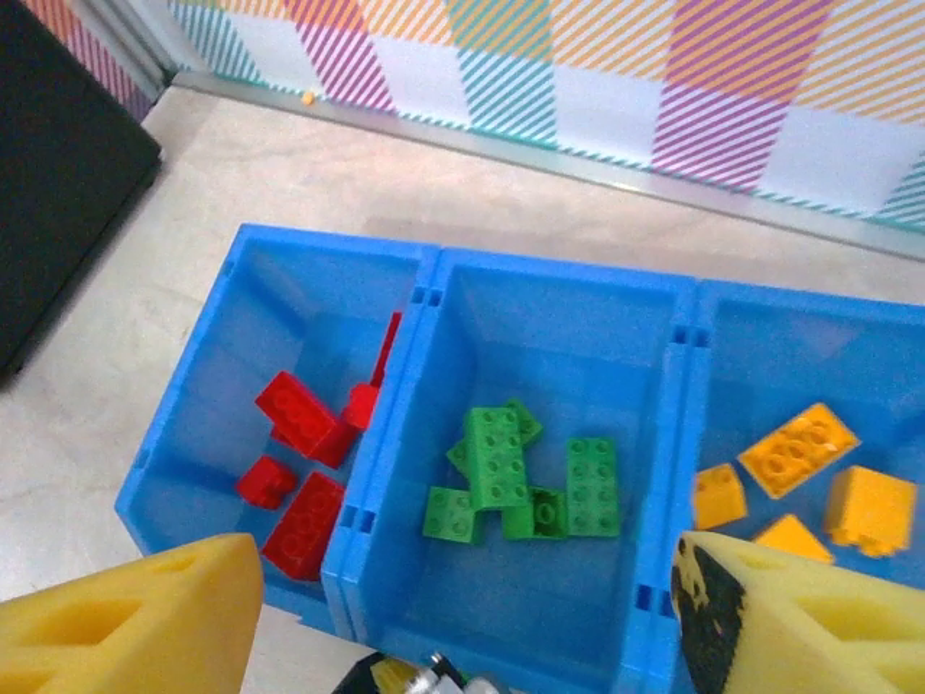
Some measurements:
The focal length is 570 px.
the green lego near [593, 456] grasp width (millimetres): 31
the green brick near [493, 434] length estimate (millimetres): 63
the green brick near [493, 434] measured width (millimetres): 36
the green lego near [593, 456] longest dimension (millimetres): 62
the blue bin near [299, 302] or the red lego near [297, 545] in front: red lego
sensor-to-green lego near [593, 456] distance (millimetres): 378
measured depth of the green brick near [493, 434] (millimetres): 365
